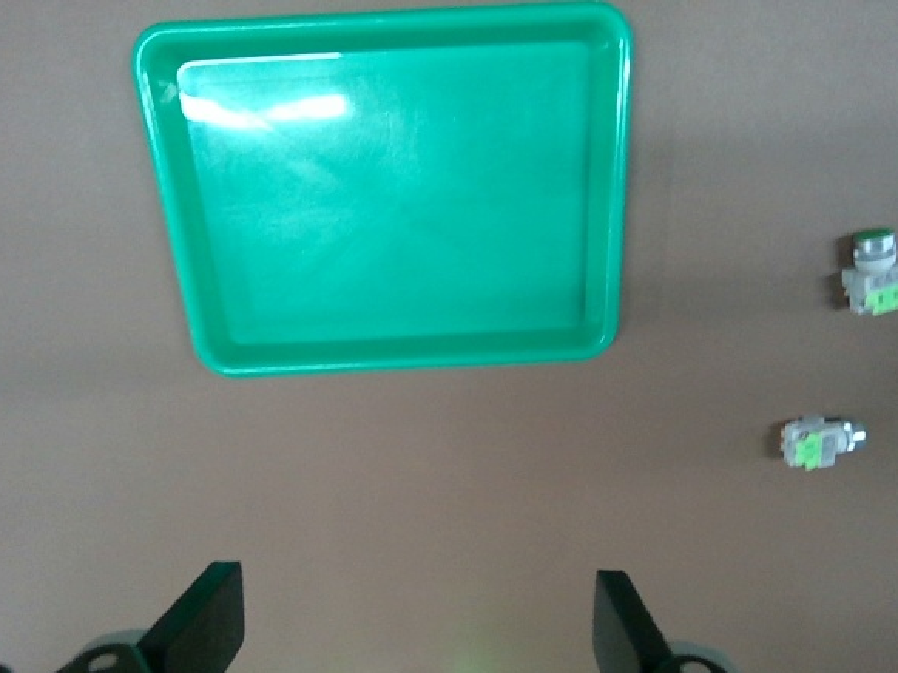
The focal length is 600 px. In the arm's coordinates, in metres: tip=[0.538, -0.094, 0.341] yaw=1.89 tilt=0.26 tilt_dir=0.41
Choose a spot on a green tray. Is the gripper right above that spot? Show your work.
Green tray: at (392, 186)
Going straight down, the gripper lands at: (433, 311)
Offset right in the image ≈ -0.027 m
Offset up in the image ≈ 0.099 m
Image right, in the arm's axes = (cos(yaw), sin(yaw)) = (cos(1.89), sin(1.89)) = (-0.314, 0.949)
Image up, in the arm's axes = (-sin(yaw), cos(yaw)) = (-0.949, -0.314)
Move = offset right * image right + offset up * image up = -0.027 * (-0.314, 0.949) + 0.099 * (-0.949, -0.314) = (-0.085, -0.057) m
Goal = tip + move = (0.538, -0.094) + (-0.085, -0.057) = (0.453, -0.151) m
Length of the move = sqrt((-0.085)^2 + (-0.057)^2) = 0.102 m
Lined up (within 0.02 m)? 0.102 >= 0.02, so no
